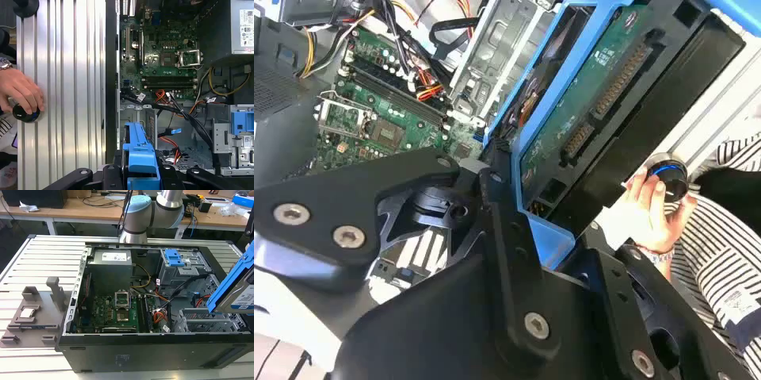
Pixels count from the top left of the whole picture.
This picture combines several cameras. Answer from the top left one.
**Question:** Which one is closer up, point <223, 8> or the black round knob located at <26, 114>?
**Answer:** Point <223, 8>.

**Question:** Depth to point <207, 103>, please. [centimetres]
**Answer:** 39.2 centimeters.

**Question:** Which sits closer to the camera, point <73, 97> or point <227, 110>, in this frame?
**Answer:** Point <227, 110>.

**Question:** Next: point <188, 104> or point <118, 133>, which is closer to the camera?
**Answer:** Point <118, 133>.

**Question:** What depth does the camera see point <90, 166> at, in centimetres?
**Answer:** 47.1 centimeters.

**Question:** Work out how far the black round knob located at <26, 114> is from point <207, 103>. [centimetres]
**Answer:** 47.3 centimeters.

